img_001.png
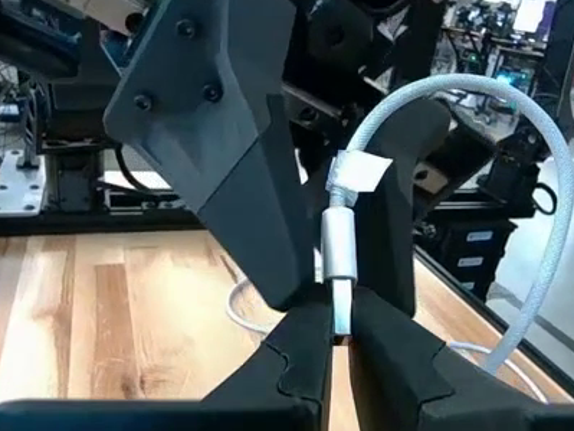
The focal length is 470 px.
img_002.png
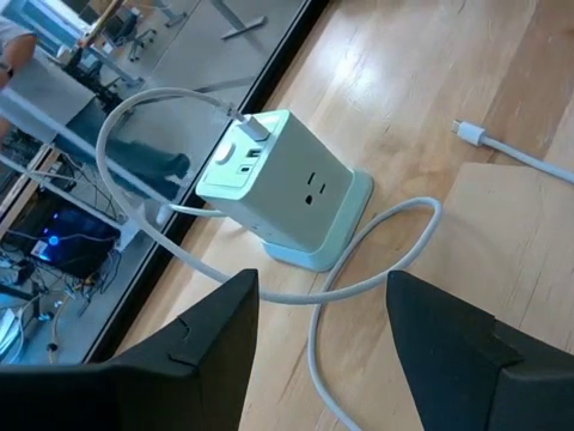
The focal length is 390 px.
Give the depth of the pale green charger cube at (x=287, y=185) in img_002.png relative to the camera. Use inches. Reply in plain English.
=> The pale green charger cube at (x=287, y=185) in img_002.png appears at a camera distance of 9.4 in.
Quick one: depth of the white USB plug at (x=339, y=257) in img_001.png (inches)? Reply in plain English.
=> The camera sees the white USB plug at (x=339, y=257) in img_001.png at a depth of 4.1 in.
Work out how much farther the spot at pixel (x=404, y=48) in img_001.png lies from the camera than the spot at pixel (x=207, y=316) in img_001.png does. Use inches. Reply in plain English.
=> The range offset of the spot at pixel (x=404, y=48) in img_001.png beyond the spot at pixel (x=207, y=316) in img_001.png is 5.3 in.
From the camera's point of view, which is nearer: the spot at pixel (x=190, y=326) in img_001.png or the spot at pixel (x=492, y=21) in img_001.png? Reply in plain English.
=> Of the spot at pixel (x=190, y=326) in img_001.png and the spot at pixel (x=492, y=21) in img_001.png, the camera is closer to the spot at pixel (x=190, y=326) in img_001.png.
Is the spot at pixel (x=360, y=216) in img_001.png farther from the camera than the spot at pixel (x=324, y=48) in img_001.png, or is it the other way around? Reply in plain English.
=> Seen from the camera, of the spot at pixel (x=360, y=216) in img_001.png and the spot at pixel (x=324, y=48) in img_001.png the further one is the spot at pixel (x=324, y=48) in img_001.png.
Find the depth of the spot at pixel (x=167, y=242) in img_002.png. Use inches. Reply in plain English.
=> The camera sees the spot at pixel (x=167, y=242) in img_002.png at a depth of 7.0 in.
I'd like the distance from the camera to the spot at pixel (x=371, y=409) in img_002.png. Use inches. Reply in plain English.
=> The spot at pixel (x=371, y=409) in img_002.png sits 7.9 in from the camera.
